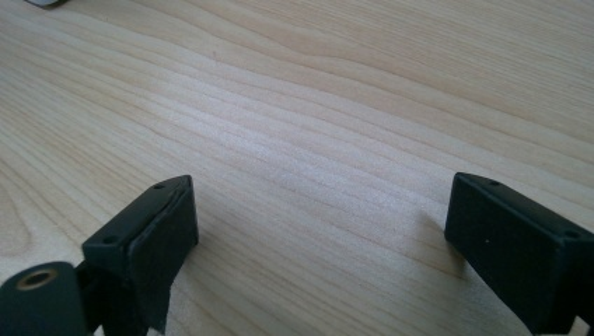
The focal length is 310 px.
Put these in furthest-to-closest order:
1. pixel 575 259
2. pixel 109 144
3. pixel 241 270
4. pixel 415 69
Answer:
pixel 415 69
pixel 109 144
pixel 241 270
pixel 575 259

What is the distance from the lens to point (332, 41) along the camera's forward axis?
0.148 m

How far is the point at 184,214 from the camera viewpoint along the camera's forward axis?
0.079m

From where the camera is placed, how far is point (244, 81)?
13.4cm

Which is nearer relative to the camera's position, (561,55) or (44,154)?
(44,154)

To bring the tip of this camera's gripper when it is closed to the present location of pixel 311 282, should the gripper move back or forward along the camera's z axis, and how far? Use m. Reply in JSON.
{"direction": "back", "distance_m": 0.017}

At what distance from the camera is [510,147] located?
0.391ft

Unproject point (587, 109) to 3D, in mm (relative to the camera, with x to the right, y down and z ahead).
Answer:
(124, -25, 128)

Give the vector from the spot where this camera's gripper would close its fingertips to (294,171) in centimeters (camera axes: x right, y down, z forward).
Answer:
(-0.9, -0.5, 0.1)

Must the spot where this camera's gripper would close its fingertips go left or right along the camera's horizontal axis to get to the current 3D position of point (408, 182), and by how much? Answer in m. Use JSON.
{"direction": "right", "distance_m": 0.032}

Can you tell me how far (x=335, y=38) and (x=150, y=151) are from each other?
0.327 ft

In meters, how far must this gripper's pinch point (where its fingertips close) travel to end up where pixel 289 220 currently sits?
0.018

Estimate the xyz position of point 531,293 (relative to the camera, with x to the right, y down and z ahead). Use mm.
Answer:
(48, 26, 62)

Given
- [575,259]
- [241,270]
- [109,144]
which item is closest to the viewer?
[575,259]

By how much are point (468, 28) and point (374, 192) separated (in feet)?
0.354

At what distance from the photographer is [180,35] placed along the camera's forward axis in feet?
0.488

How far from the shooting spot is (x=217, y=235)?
10.2cm

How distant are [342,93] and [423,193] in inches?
2.13

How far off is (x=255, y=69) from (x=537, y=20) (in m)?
0.148

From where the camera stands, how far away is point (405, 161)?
0.116 metres

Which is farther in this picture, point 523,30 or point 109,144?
point 523,30

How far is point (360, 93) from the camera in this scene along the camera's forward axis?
132mm

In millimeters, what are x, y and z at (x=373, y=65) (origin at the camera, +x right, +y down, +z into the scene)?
(35, -47, 140)

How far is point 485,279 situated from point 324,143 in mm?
68

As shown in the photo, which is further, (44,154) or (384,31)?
(384,31)

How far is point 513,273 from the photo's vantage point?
0.066 m

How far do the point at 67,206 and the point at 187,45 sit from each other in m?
0.087
